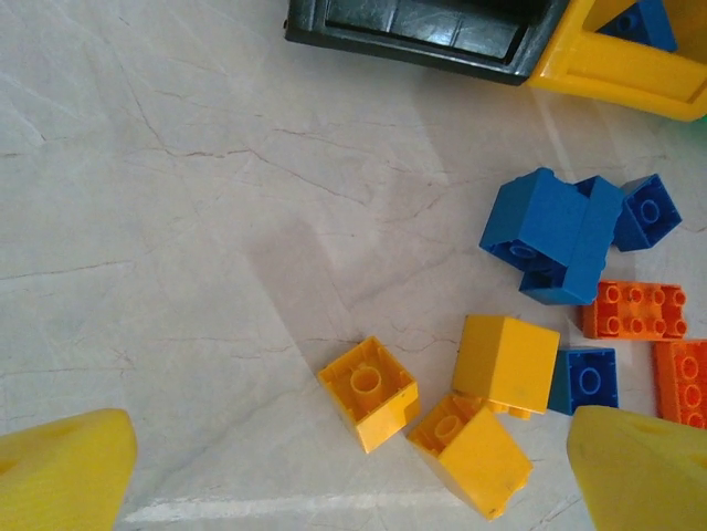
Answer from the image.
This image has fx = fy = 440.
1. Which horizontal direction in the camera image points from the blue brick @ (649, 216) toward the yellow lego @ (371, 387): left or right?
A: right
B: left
B
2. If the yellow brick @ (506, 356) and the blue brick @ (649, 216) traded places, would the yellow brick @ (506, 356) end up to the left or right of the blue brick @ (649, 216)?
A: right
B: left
A
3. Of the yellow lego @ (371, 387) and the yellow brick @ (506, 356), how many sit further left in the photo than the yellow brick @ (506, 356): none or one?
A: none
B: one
B
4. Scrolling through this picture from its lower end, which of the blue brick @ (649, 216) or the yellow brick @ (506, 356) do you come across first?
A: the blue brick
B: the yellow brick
B
